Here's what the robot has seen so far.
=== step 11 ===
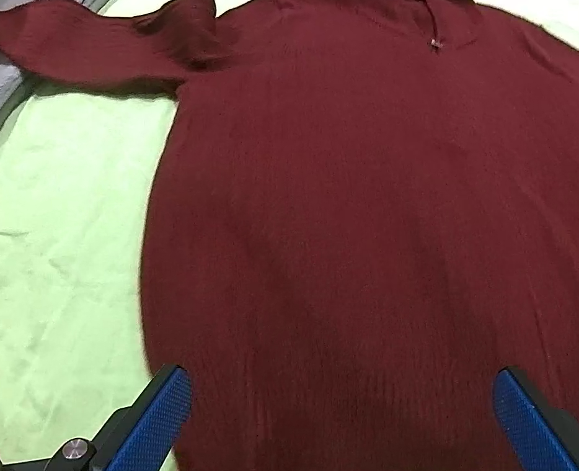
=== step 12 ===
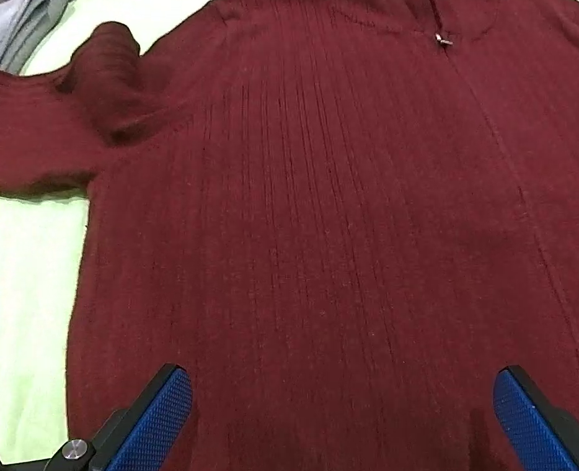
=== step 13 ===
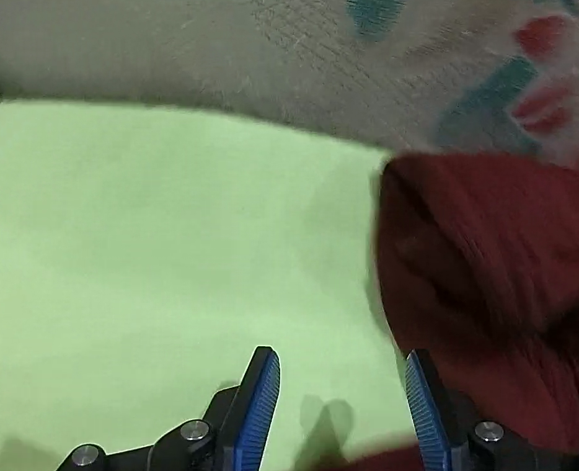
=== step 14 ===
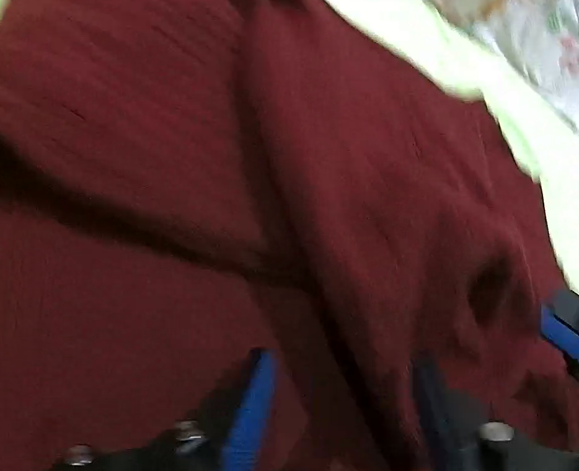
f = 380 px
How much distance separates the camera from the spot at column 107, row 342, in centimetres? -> ~9.6 centimetres
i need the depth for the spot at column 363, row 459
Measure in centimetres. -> ~12.5 centimetres
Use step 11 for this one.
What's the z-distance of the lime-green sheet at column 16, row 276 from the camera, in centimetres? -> ~21.5 centimetres
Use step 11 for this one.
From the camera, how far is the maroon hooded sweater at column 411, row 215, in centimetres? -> ~22.9 centimetres
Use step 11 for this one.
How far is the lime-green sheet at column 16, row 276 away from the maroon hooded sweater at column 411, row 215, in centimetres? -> ~26.5 centimetres
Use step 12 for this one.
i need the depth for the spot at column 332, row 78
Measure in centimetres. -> ~23.4 centimetres
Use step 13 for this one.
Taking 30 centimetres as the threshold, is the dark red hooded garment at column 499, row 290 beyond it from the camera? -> No
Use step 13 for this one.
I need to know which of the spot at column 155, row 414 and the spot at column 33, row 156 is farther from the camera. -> The spot at column 33, row 156
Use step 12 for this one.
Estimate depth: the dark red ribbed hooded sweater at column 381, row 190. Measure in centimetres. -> ~18.3 centimetres
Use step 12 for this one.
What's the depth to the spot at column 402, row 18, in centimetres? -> ~26.9 centimetres
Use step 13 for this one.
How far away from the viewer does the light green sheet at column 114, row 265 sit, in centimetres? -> ~16.4 centimetres
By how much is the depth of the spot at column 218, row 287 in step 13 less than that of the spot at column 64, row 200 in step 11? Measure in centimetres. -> 8.5 centimetres
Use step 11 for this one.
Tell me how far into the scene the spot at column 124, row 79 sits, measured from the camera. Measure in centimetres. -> ~32.0 centimetres
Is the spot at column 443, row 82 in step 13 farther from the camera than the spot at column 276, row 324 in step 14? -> Yes
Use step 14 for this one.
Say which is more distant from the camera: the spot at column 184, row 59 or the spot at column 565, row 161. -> The spot at column 565, row 161
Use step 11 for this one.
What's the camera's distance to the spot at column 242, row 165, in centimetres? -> ~25.5 centimetres
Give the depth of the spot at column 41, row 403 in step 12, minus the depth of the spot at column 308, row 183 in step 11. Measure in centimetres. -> -8.8 centimetres
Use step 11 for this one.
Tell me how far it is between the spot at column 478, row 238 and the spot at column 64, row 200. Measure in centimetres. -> ~28.7 centimetres
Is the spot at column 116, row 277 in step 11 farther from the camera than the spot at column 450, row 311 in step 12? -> Yes
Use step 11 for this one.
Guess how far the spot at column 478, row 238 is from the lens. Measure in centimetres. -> ~21.7 centimetres
